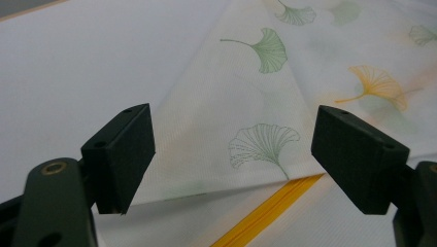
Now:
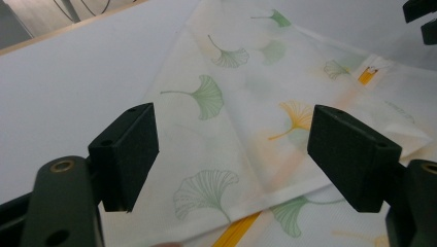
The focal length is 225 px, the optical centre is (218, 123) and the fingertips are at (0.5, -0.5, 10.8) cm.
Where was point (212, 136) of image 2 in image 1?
[273, 91]
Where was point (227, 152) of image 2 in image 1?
[288, 109]
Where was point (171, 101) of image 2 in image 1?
[231, 50]
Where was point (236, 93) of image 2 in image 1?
[300, 51]
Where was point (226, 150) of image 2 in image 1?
[287, 107]
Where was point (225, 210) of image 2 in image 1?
[283, 166]
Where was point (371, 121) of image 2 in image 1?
out of view
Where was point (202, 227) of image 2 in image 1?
[257, 180]
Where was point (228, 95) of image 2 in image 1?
[291, 51]
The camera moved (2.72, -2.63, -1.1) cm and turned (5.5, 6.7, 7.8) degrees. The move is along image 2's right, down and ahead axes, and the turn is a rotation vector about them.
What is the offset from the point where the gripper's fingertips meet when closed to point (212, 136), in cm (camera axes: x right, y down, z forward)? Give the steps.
Match in image 1: (273, 91)
Lens distortion: small
Without the rotation = (273, 91) rotated by (-5.5, -6.7, -7.8) degrees = (242, 108)
Disparity in x = 242 - 212 = 30 px
Pixels from centre = 242 - 218 = 24 px
Depth = (focal length * move right - pixels from centre * move ahead) / disparity = (225 * 2.72 - 24 * (-1.1)) / 30 = (612 - (-26.4)) / 30 = 638.4 / 30 = 21.3 cm
Right of the camera = (x - centre x) * depth / focal length = (212 - 218) * 21.3 / 225 = -0.6 cm
Down from the camera = (y - centre y) * depth / focal length = (136 - 123) * 21.3 / 225 = 1.2 cm
From the fingertips = (right, down, depth) - fingertips = (-0.6, 1.2, 21.3) - (0.5, -0.5, 10.8) = (-1.1, 1.7, 10.5) cm
Between the fingers? no
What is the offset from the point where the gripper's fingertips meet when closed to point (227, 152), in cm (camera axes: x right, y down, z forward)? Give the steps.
Match in image 1: (288, 109)
Lens distortion: small
Without the rotation = (288, 109) rotated by (-5.5, -6.7, -7.8) degrees = (259, 123)
Disparity in x = 259 - 227 = 32 px
Pixels from centre = 259 - 218 = 41 px
Depth = (focal length * move right - pixels from centre * move ahead) / disparity = (225 * 2.72 - 41 * (-1.1)) / 32 = (612 - (-45.1)) / 32 = 657.1 / 32 = 20.5 cm
Right of the camera = (x - centre x) * depth / focal length = (227 - 218) * 20.5 / 225 = 0.8 cm
Down from the camera = (y - centre y) * depth / focal length = (152 - 123) * 20.5 / 225 = 2.6 cm
From the fingertips = (right, down, depth) - fingertips = (0.8, 2.6, 20.5) - (0.5, -0.5, 10.8) = (0.3, 3.1, 9.7) cm
Between the fingers? no
